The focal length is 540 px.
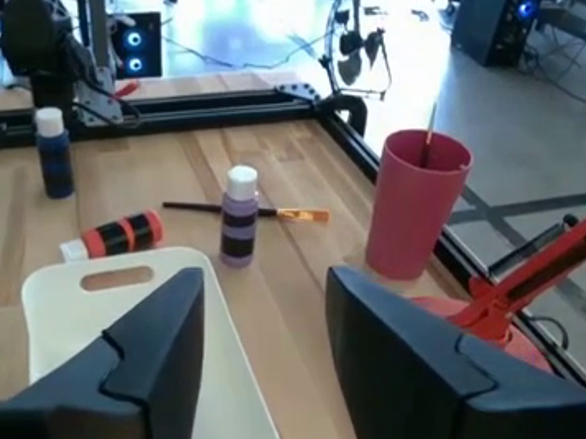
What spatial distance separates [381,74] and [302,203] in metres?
2.700

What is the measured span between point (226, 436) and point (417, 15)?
427.2 centimetres

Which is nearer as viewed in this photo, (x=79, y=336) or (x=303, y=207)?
(x=79, y=336)

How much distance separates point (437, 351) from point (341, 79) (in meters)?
2.557

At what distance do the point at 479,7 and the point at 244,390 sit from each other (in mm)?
3571

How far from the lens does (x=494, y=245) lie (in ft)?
6.615

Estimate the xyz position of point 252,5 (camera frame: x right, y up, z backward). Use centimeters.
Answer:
(-31.9, 166.6, -410.9)

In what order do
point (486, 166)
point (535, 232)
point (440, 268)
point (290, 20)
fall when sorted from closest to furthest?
point (440, 268) → point (535, 232) → point (486, 166) → point (290, 20)

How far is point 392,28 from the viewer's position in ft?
13.260

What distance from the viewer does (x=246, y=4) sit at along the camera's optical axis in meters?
4.095

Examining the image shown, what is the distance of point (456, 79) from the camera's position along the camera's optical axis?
3.306 metres

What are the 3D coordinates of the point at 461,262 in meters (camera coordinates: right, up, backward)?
(0.161, -0.041, -0.546)

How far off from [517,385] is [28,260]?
51.2cm

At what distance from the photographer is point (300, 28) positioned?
3.715m

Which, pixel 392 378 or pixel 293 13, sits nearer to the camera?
pixel 392 378

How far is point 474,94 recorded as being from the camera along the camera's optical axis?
3.139 m

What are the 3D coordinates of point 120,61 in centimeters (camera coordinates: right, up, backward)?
(-78.5, 72.1, -234.5)

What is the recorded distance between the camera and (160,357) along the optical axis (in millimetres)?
67

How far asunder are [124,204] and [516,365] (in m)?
0.554

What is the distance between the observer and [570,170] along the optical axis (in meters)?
2.532

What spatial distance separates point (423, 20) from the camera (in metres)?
4.225

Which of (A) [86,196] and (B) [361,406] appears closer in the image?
(B) [361,406]

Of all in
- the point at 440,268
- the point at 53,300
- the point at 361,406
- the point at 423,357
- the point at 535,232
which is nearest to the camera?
the point at 423,357
